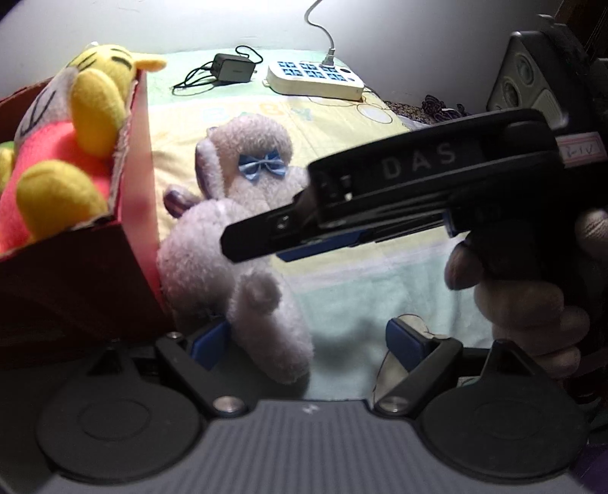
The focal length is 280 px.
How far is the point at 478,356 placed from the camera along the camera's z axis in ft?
0.27

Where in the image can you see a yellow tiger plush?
[76, 114]

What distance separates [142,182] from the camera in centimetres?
15.0

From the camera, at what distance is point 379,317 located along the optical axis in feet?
0.75

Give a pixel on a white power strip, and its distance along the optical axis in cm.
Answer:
(314, 77), 40.3 cm

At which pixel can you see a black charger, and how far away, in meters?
(232, 68), 0.369 meters

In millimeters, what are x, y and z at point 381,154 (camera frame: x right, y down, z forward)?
(17, -24, 66)

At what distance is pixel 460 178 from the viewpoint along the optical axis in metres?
0.06

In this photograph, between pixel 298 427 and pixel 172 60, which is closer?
pixel 298 427

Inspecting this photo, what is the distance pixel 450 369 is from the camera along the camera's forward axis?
0.250 ft

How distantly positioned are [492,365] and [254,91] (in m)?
0.46

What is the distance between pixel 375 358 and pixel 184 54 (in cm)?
64.4

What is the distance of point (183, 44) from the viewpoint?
17.46 inches

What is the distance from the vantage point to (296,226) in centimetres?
10.3

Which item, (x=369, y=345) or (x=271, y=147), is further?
(x=271, y=147)

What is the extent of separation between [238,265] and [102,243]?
76 millimetres

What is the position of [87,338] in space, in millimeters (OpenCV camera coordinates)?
(-142, 54, 130)

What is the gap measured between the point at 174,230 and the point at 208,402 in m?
0.12

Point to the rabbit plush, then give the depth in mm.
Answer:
(205, 258), 139 mm

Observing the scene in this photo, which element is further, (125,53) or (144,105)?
(144,105)

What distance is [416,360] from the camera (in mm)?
100
